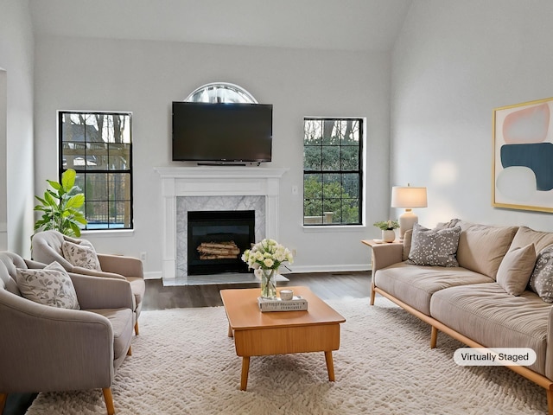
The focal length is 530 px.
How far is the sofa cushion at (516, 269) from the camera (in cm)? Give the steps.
Endpoints: (531, 243), (511, 295)
Real size ≈ 40.0 cm
Size in the image = √((531 − 511)² + (295 − 243)²) = 56 px
Distance from the camera = focal length × real size ÷ size in the image = 530 × 40.0 ÷ 56 = 378.6 cm
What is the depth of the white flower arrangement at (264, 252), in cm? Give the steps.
Endpoints: (241, 255), (293, 257)
Real size ≈ 36.5 cm
Size in the image = √((293 − 241)² + (257 − 255)²) = 52 px
Distance from the camera = focal length × real size ÷ size in the image = 530 × 36.5 ÷ 52 = 372.0 cm
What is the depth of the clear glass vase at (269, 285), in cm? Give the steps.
Endpoints: (268, 269), (268, 298)
Real size ≈ 20.3 cm
Size in the image = 298 − 269 = 29 px
Distance from the camera = focal length × real size ÷ size in the image = 530 × 20.3 ÷ 29 = 371.0 cm
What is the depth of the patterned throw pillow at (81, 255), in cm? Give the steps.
Endpoints: (63, 240), (101, 270)
Real size ≈ 38.1 cm
Size in the image = √((101 − 63)² + (270 − 240)²) = 48 px
Distance from the camera = focal length × real size ÷ size in the image = 530 × 38.1 ÷ 48 = 420.7 cm
